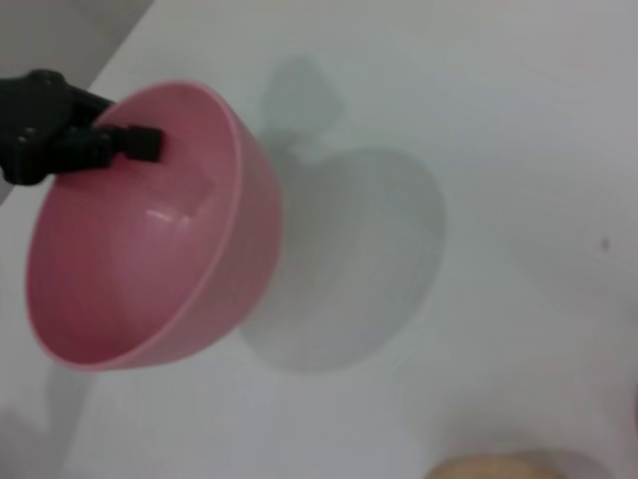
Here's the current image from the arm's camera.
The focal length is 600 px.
Prompt: Is the gap between the camera and the spot at (11, 322) smaller than 300 mm? (Y/N)
Response: N

Prompt: Is the gap between the camera and the spot at (276, 83) smaller than 200 mm? (Y/N)
Response: N

Prompt: Is the gap between the camera and the spot at (402, 90) smaller than 800 mm? (Y/N)
Response: Y

Prompt: Is the gap between the camera and the spot at (176, 223) smaller than 500 mm? (Y/N)
Response: Y

Prompt: Is the gap between the camera and the spot at (502, 148) smaller than 220 mm? (Y/N)
Response: N

Prompt: Is the gap between the camera and the spot at (348, 163) smaller than 700 mm? (Y/N)
Response: Y

